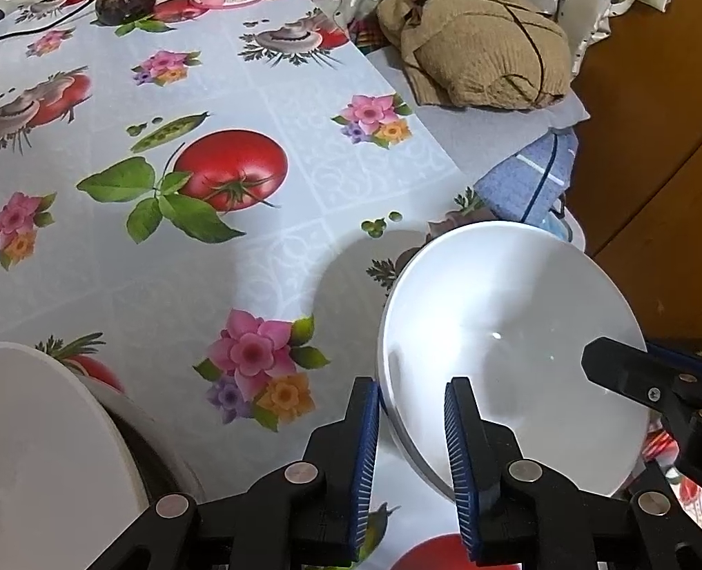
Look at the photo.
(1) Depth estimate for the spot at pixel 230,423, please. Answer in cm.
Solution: The spot at pixel 230,423 sits about 16.9 centimetres away.
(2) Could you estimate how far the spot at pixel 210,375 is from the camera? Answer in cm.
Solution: 17.8 centimetres from the camera.
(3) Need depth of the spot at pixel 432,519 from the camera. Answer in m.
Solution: 0.160 metres from the camera.
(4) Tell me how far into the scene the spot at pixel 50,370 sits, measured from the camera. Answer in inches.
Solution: I'd say 4.0 inches.
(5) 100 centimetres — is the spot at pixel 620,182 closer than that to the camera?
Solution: yes
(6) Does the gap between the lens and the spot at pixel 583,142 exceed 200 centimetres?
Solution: no
